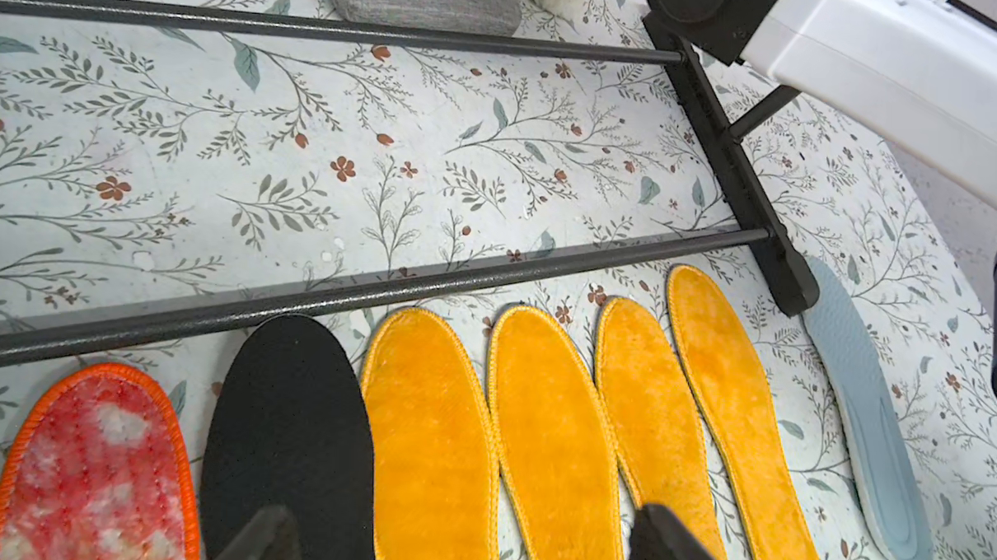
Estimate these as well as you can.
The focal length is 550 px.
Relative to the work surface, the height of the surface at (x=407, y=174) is 0.000 metres.
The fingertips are 0.200 metres off the work surface.
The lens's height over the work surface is 0.300 metres.
